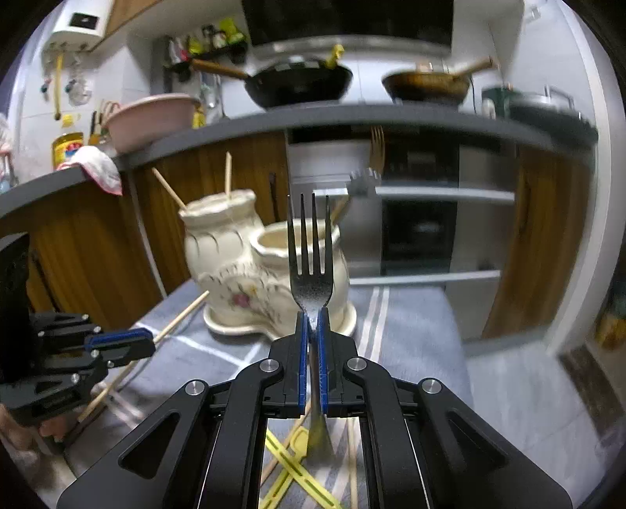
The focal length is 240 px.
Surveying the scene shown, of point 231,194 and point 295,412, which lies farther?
point 231,194

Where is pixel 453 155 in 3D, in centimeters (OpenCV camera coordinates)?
(31.8, -23.6, 44.5)

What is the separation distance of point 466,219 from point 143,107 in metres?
0.838

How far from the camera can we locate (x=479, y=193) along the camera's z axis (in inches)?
17.11

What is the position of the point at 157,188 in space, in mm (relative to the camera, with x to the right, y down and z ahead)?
(-429, -191, 539)

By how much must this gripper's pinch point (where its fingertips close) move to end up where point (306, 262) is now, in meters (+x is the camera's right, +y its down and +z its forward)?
(-0.005, -0.034, -0.002)

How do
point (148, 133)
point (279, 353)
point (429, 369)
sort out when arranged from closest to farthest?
point (279, 353) → point (429, 369) → point (148, 133)

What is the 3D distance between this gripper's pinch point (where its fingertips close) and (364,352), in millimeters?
127

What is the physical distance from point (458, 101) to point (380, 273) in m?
0.632

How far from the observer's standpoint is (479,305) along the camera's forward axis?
0.598m

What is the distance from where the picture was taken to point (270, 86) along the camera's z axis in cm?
55.4

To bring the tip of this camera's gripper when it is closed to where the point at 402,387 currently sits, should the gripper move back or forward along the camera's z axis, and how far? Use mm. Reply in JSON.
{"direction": "back", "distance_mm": 57}

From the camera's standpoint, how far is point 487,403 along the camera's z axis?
1.723 ft

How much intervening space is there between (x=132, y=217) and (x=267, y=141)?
45.7cm

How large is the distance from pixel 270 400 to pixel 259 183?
51.2 cm

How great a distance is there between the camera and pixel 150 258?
2.075ft

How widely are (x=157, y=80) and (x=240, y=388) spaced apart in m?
1.404

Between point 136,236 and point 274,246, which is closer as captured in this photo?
point 274,246

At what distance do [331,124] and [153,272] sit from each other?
67.0 centimetres

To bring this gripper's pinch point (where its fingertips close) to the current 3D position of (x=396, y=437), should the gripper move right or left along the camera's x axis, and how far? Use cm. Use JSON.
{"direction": "right", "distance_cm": 2.0}

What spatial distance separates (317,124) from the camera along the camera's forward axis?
0.434 metres

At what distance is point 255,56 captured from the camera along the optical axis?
80.2 cm

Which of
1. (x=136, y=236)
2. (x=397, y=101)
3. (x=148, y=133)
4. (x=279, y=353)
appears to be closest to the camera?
(x=279, y=353)

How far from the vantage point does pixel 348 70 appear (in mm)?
565

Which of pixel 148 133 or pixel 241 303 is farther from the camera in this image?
pixel 148 133

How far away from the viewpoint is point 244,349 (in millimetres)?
249

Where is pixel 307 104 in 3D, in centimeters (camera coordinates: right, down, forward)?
(-2.0, -47.4, 63.1)
